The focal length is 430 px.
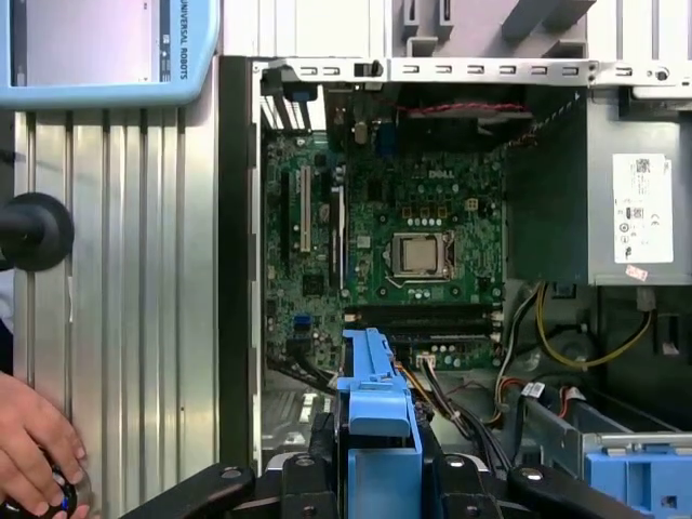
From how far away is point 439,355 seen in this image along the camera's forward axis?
0.437 metres

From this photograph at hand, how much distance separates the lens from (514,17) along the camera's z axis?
42.8 cm

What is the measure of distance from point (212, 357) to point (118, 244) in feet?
0.513

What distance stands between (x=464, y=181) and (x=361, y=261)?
135mm

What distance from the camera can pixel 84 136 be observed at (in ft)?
1.487

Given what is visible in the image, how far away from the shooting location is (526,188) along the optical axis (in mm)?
406

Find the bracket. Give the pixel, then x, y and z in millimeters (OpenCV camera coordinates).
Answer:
(373, 402), at (9, 42, 132)

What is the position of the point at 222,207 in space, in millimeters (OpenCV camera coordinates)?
(-81, -39, 283)

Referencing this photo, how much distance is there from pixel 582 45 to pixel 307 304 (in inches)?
14.72

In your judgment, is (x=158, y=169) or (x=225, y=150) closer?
(x=225, y=150)

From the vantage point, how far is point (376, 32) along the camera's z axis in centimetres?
45.6

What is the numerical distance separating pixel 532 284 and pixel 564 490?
381 mm

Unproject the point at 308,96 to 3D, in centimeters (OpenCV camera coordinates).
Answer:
(-2.6, -12.3, 31.2)

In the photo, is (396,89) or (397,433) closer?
(397,433)

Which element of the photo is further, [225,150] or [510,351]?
[510,351]

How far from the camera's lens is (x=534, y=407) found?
0.359m

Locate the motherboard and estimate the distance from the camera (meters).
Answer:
[411,249], 0.436 meters

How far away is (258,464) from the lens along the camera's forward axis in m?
0.288

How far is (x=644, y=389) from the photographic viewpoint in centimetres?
38.0
